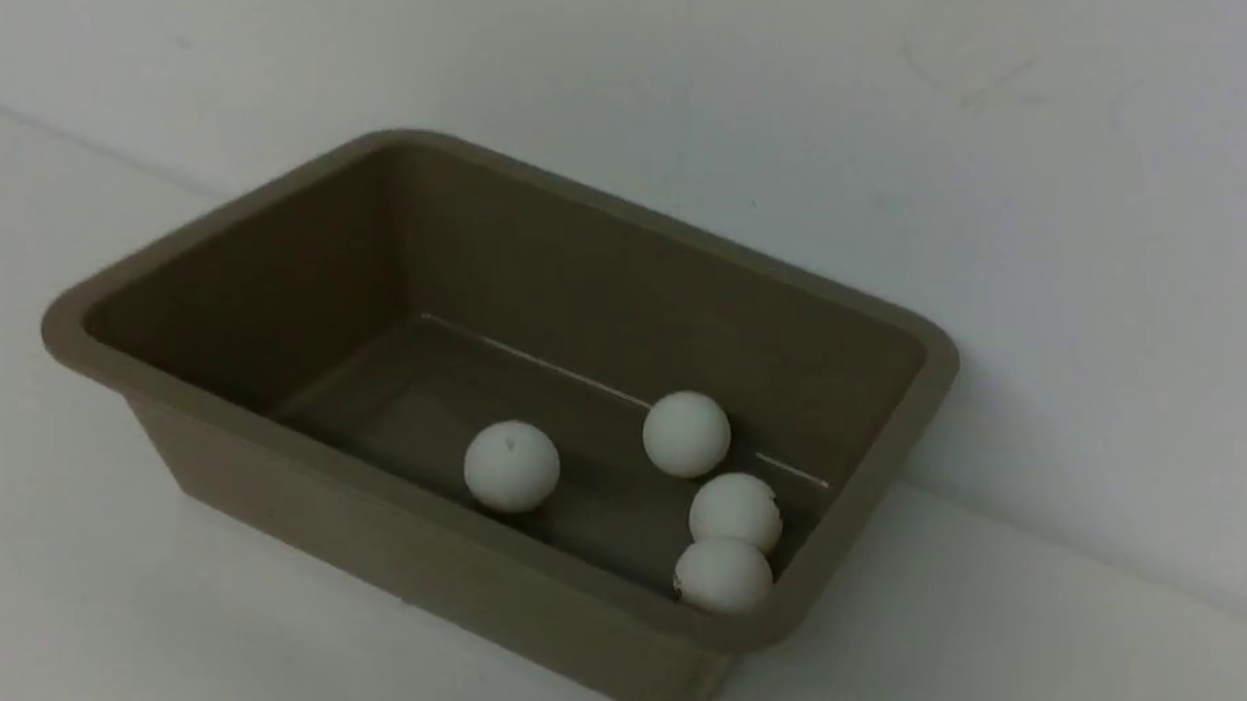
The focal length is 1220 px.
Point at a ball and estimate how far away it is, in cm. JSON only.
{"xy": [511, 455], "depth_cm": 51.1}
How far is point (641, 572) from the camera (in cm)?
52.7
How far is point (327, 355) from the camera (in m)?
0.587
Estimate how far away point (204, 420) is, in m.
0.412
